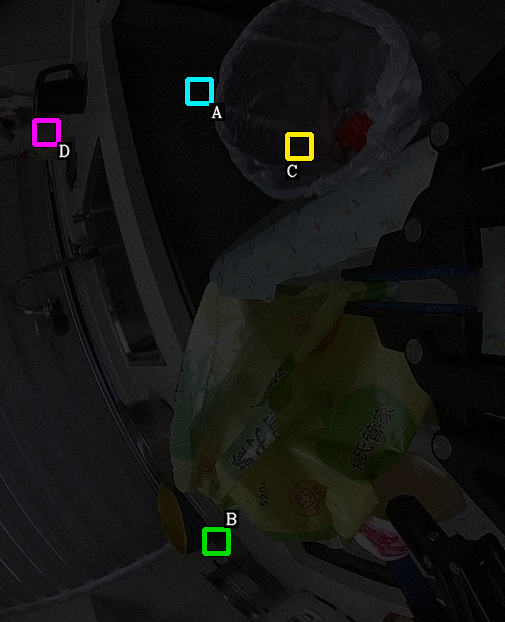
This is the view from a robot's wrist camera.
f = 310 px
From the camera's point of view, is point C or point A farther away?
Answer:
point A
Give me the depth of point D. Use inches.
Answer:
approx. 33 inches
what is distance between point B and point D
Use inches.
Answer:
approx. 64 inches
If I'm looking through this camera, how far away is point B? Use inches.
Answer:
approx. 34 inches
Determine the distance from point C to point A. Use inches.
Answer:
approx. 19 inches
